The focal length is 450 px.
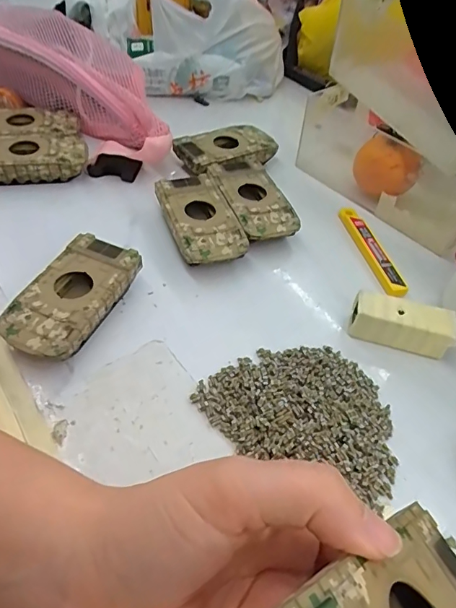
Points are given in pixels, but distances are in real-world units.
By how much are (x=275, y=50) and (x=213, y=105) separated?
0.10 meters

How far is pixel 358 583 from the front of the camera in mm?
126

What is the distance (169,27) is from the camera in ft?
1.59

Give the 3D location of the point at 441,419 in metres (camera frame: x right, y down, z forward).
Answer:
(0.133, 0.071, 0.282)

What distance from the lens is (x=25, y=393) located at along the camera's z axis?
0.885 ft

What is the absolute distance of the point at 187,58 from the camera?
0.50m

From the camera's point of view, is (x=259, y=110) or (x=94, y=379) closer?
(x=94, y=379)

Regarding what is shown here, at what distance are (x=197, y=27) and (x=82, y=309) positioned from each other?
37.1 cm

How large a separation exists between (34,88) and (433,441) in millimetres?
466

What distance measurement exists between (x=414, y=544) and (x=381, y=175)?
318 millimetres

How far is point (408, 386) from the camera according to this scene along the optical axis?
296 millimetres

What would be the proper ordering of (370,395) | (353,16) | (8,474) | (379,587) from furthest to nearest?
(353,16), (370,395), (8,474), (379,587)

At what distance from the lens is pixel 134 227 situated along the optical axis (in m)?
0.38

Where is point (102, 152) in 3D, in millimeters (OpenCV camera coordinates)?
(-112, -135, 405)

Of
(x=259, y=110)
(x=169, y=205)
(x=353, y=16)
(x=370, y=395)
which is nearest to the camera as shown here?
(x=370, y=395)

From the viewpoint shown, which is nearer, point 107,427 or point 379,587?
point 379,587

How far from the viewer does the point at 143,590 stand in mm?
140

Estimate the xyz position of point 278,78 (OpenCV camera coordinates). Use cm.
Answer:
(6.2, -28.0, 56.5)

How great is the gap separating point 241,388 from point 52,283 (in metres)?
0.14

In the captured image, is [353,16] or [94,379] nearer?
[94,379]

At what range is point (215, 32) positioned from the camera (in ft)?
1.64

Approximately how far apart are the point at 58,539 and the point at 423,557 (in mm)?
122

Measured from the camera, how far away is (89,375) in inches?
11.01
